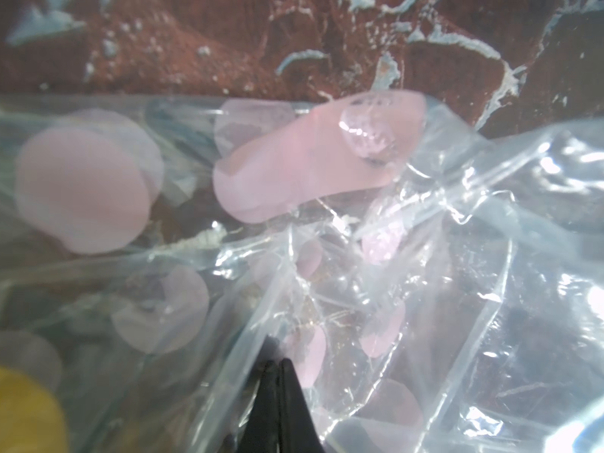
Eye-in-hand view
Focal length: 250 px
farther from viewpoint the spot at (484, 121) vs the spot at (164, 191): The spot at (484, 121)
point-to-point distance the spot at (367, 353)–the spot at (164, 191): 11 cm
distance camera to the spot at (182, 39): 6 cm
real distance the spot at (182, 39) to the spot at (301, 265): 7 cm
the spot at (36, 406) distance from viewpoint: 6 cm
